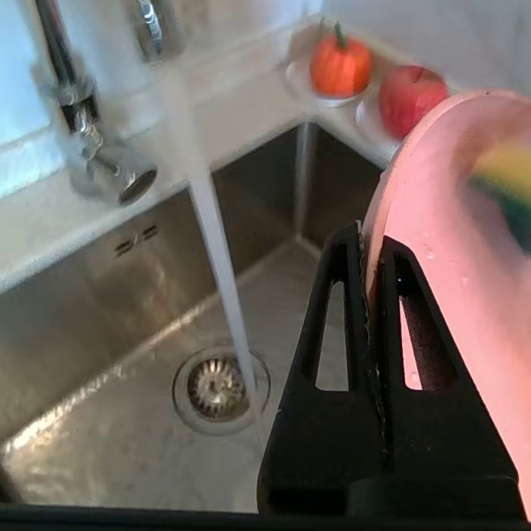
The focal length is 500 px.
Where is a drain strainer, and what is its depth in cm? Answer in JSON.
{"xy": [210, 392], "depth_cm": 62.9}
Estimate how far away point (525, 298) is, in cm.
20.1
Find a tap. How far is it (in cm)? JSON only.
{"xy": [112, 175], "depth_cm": 40.4}
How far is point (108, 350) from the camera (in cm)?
60.1
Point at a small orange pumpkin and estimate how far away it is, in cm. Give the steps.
Pixel: (340, 69)
Endpoints: (318, 94), (360, 42)
Apparent size = √((360 − 318)² + (94 − 42)²) = 67 px
True size ≈ 7.8 cm
Distance = focal length × true size ÷ apparent size = 500 × 7.8 ÷ 67 = 58.2 cm
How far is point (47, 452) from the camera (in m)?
0.566
